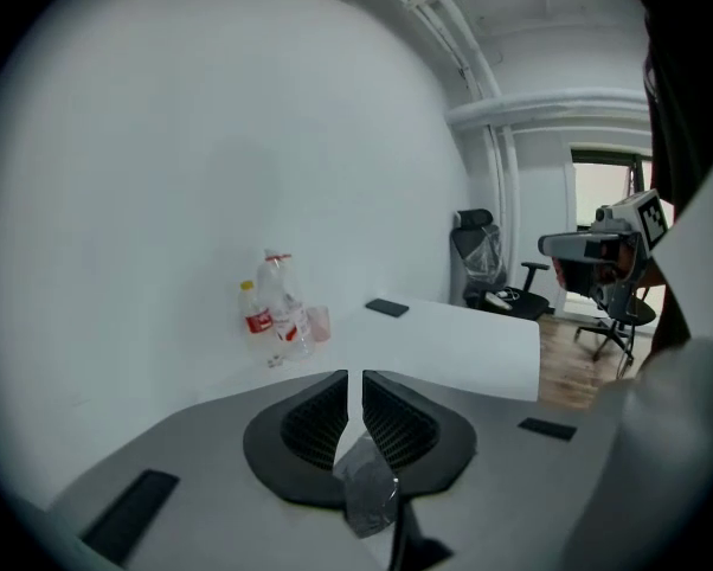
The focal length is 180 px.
depth reading for the surface at [241, 284]: 371 mm
the surface at [300, 223] depth estimate: 474 mm
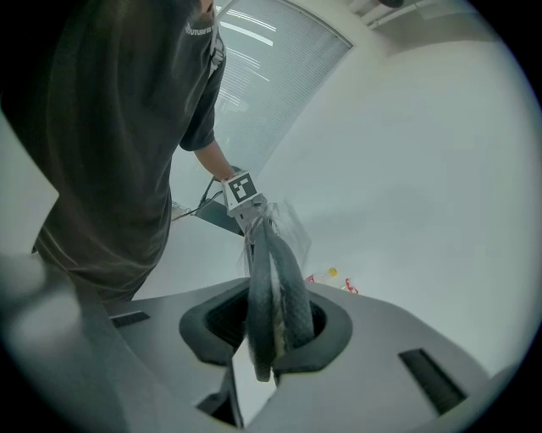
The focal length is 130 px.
depth reading for the surface at [174, 162]: 1002 mm
the surface at [187, 258] depth estimate: 361 mm
